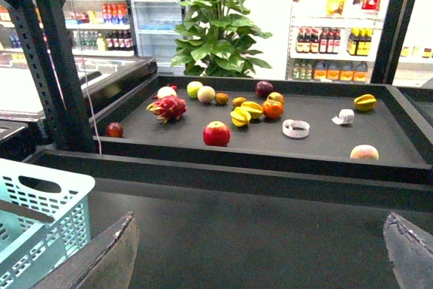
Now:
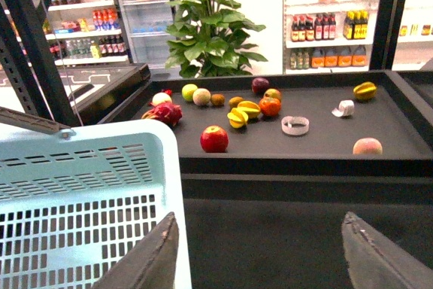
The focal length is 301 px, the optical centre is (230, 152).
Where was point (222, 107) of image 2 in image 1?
[225, 106]
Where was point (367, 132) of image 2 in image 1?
[365, 140]
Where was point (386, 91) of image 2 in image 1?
[385, 105]
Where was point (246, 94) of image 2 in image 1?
[249, 96]
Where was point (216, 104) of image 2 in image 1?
[220, 102]
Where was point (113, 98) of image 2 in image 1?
[119, 88]
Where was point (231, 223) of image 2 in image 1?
[228, 213]
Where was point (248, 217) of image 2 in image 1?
[245, 209]
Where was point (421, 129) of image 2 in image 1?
[417, 141]
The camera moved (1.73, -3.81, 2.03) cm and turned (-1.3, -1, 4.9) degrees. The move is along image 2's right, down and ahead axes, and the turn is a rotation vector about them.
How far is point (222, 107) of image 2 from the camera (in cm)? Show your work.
Match in image 1: (225, 106)
Lens distortion: small
With the camera's turn undone = (225, 106) rotated by (1.3, 1, -4.9) degrees = (226, 99)
Disparity in y = 99 - 107 = -8 px, too small to triangulate
Depth ≈ 133.7 cm
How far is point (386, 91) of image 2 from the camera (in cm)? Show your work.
Match in image 1: (385, 105)
Lens distortion: small
With the camera's turn undone = (385, 105) rotated by (1.3, 1, -4.9) degrees = (387, 84)
Disparity in y = 84 - 91 = -7 px, too small to triangulate
Depth ≈ 131.2 cm
